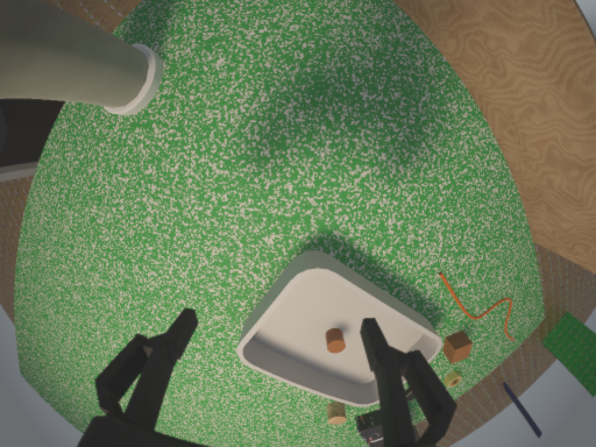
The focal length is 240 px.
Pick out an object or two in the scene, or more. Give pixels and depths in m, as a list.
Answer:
- nut (451, 377): 0.338 m
- tray (319, 312): 0.292 m
- block (456, 347): 0.288 m
- cylinder (334, 340): 0.276 m

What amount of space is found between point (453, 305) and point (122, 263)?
1.588ft

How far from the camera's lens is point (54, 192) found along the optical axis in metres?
0.247

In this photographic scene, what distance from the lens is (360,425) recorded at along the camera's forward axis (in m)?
0.347

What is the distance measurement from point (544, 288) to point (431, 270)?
2575mm

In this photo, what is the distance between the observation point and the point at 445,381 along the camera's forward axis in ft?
1.140

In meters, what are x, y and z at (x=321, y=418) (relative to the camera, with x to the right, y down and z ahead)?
(0.047, 0.382, 0.369)

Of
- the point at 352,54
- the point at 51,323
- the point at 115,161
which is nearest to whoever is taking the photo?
the point at 352,54

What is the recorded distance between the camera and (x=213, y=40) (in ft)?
0.680

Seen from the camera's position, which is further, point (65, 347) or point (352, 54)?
point (65, 347)

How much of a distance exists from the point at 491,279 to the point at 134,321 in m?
0.569

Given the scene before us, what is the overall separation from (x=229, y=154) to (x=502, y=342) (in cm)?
59.8

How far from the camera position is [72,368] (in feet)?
1.194

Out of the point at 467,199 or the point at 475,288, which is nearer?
the point at 467,199

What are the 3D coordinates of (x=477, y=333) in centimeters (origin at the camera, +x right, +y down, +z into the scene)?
(32.2, 19.7, 32.2)

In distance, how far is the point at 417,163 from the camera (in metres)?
0.247

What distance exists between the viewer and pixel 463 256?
279 mm

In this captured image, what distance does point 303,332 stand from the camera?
0.301 metres
